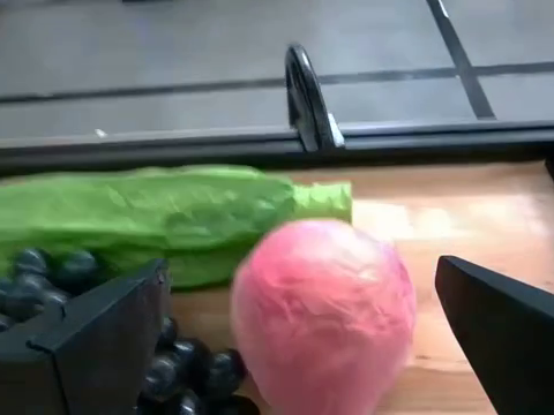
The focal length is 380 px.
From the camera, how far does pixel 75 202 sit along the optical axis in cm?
18.2

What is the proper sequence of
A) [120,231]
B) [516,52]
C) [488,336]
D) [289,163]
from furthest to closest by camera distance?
[516,52], [289,163], [120,231], [488,336]

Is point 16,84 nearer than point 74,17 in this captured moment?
Yes

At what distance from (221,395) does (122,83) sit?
1.998 metres

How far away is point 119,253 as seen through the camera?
7.04 inches

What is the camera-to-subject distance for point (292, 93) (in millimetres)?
244

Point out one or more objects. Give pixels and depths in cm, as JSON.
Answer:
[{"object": "black frame rail", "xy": [242, 145], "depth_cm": 24.4}, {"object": "pink peach", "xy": [322, 317], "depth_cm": 12.3}, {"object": "upright hook", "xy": [306, 98], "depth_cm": 23.1}]

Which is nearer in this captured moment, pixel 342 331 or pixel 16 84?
pixel 342 331

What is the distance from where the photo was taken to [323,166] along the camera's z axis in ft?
0.799

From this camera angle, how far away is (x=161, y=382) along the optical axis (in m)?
0.135

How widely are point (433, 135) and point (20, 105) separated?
2147 mm

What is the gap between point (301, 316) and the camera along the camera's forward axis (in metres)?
0.124

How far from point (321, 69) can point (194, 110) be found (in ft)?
2.035

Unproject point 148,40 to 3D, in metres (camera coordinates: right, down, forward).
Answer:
(-0.732, -0.948, 2.106)

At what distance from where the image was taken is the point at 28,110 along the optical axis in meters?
1.798

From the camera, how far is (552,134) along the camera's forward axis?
0.757 feet

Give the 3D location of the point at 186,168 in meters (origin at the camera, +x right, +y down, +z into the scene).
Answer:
(-0.059, -0.025, 0.244)

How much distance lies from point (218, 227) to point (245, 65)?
6.045 ft
